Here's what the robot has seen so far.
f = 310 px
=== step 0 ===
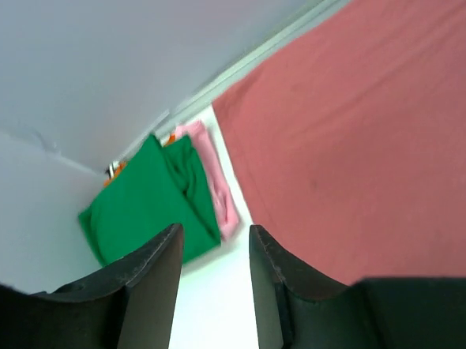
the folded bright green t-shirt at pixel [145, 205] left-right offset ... Left 133 millimetres.
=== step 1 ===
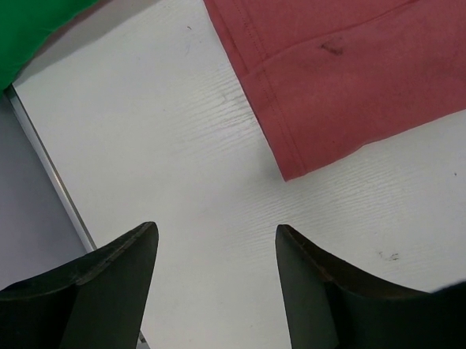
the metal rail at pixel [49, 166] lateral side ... Left.
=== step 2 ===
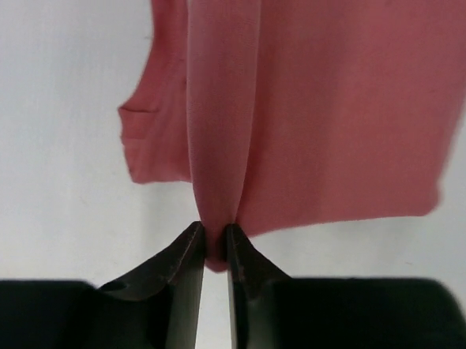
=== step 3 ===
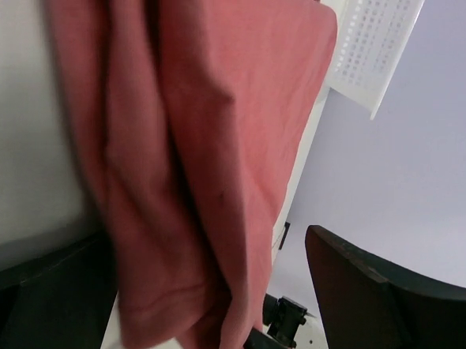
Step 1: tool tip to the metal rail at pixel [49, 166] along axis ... 163 millimetres.
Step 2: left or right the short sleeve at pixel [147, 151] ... Left.
